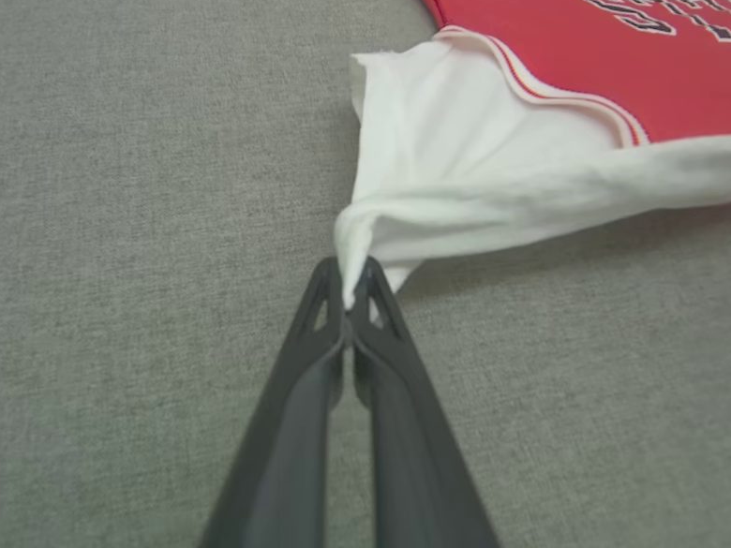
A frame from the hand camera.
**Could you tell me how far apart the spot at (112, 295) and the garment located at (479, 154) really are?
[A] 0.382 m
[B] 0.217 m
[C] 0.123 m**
[C] 0.123 m

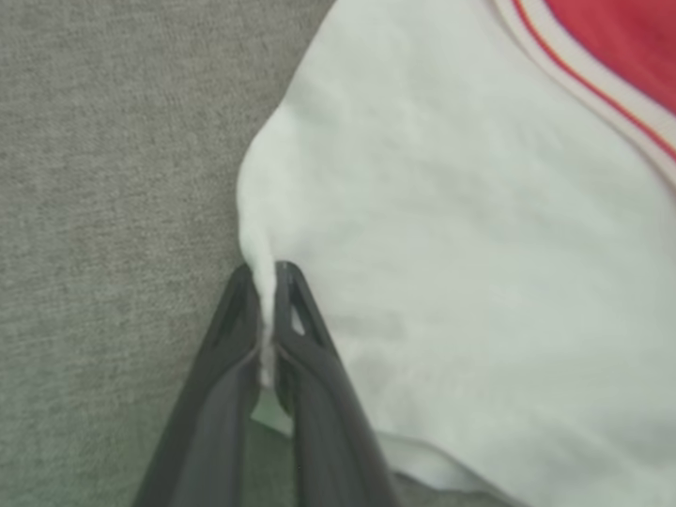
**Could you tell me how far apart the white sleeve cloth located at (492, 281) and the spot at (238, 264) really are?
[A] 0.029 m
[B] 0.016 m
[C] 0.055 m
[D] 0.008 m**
[C] 0.055 m

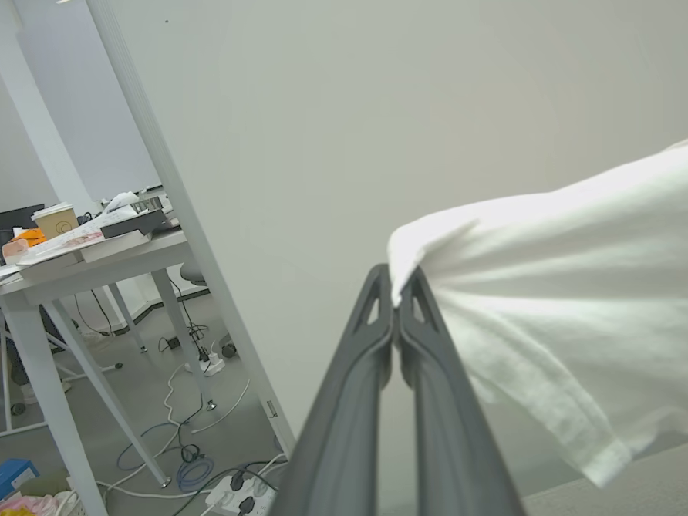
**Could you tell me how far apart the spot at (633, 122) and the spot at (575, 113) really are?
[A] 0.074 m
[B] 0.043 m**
[A] 0.074 m

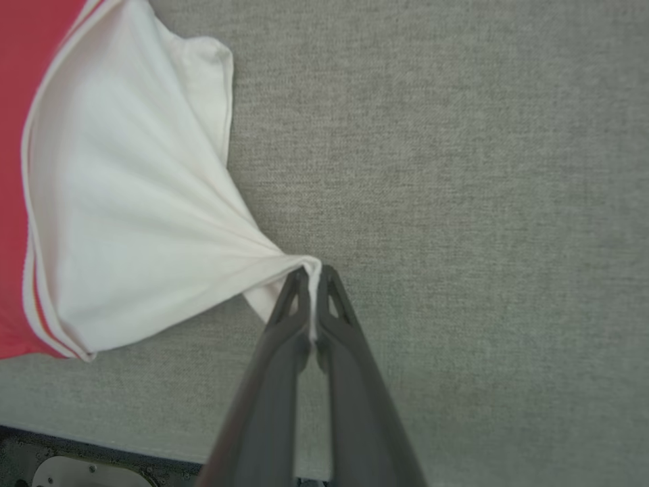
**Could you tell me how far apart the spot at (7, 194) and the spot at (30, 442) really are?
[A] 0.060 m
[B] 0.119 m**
[B] 0.119 m

